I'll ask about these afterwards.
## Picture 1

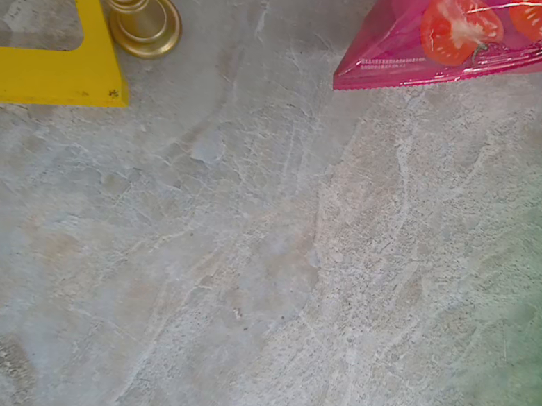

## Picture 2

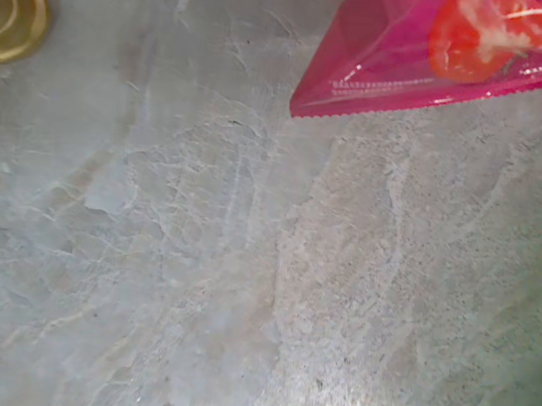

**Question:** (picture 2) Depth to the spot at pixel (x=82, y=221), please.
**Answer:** 7 inches.

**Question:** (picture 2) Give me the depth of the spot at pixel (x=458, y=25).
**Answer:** 4 inches.

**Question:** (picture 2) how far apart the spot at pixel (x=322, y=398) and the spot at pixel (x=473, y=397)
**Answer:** 3 inches.

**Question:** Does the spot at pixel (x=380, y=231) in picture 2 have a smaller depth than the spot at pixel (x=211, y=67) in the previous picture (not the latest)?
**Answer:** Yes.

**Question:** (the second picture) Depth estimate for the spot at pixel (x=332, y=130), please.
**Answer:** 7 inches.

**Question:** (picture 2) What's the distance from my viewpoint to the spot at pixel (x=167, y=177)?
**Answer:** 7 inches.

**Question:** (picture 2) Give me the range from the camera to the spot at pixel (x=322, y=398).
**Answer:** 8 inches.

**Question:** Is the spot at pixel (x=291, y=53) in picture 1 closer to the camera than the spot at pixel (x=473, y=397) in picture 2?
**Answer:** No.

